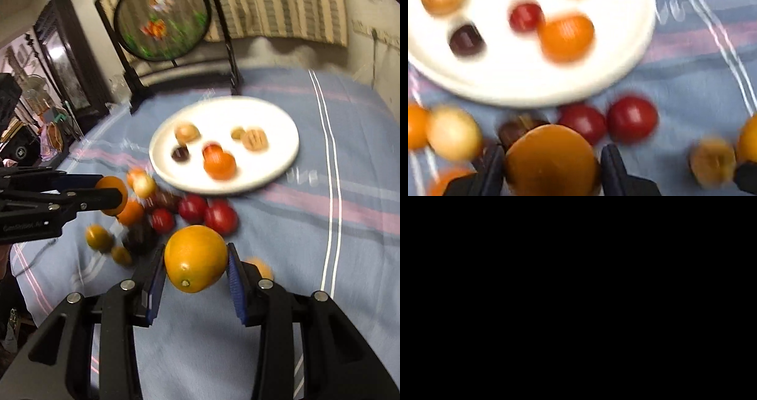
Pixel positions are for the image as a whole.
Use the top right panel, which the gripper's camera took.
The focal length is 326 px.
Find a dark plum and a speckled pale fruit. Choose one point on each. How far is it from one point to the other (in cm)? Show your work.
Dark plum: at (466, 39), depth ≈ 25.3 cm
Speckled pale fruit: at (712, 161), depth ≈ 22.1 cm
Offset across the image ≈ 21.4 cm
Depth offset = 25.3 − 22.1 = 3.2 cm
Straight-line distance = √(offset across the image² + depth offset²) = √(21.4² + 3.2²) = 21.6 cm
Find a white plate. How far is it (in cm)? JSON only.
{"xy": [604, 71], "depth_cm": 25.5}
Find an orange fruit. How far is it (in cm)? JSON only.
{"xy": [551, 168], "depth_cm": 11.2}
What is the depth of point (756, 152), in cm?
12.5
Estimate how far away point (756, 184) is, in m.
0.122
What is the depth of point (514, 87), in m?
0.257
